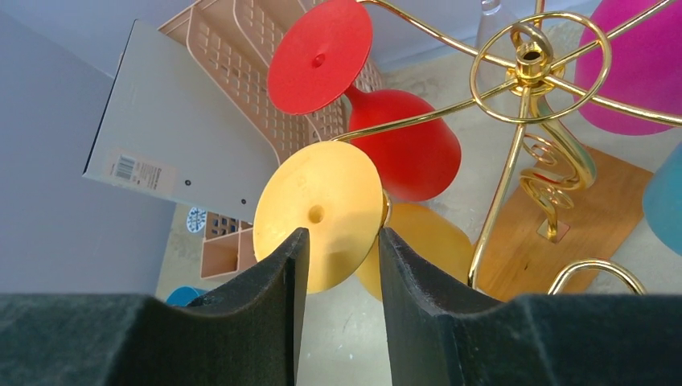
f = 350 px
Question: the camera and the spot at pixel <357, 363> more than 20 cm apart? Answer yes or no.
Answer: yes

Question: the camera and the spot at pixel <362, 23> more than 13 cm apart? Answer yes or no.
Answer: yes

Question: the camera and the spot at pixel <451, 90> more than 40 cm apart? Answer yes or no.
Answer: yes

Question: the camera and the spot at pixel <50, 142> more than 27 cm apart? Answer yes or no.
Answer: yes

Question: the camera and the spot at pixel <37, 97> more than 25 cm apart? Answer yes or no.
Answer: yes

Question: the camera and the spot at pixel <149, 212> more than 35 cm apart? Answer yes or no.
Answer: yes

